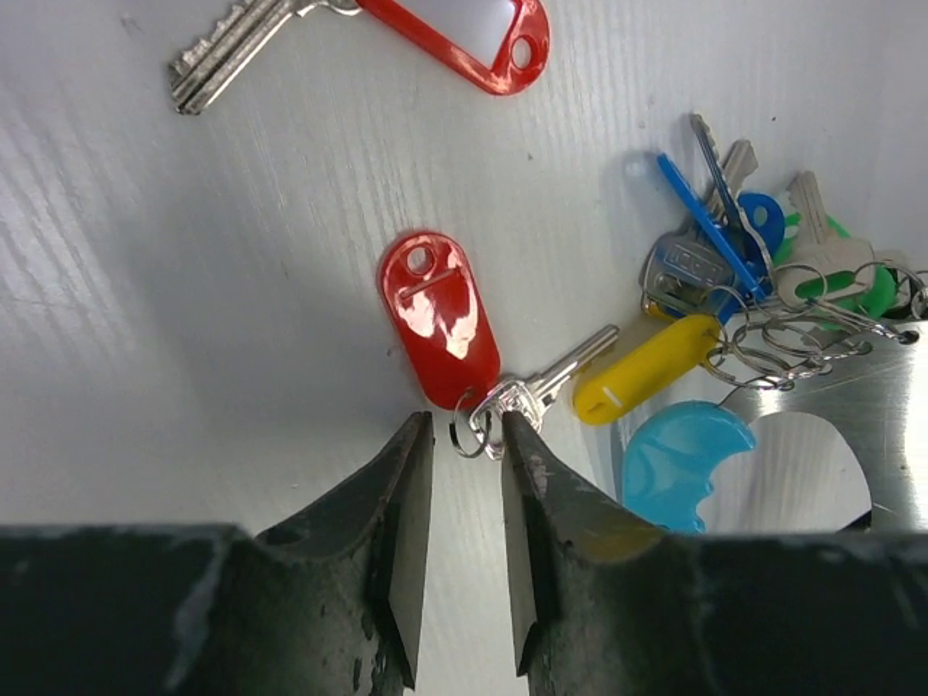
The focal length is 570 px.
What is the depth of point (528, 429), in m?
0.125
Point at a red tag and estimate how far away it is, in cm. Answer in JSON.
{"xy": [495, 42], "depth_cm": 12.0}
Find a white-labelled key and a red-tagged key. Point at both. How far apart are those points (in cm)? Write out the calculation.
White-labelled key: at (843, 260), depth ≈ 14.7 cm
Red-tagged key: at (429, 293), depth ≈ 13.3 cm
Offset in the image plane ≈ 10.8 cm
Depth offset = 14.7 − 13.3 = 1.4 cm
Distance = √(offset in the image plane² + depth offset²) = √(10.8² + 1.4²) = 10.9 cm
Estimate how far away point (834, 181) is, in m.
0.188
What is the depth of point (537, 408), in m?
0.163
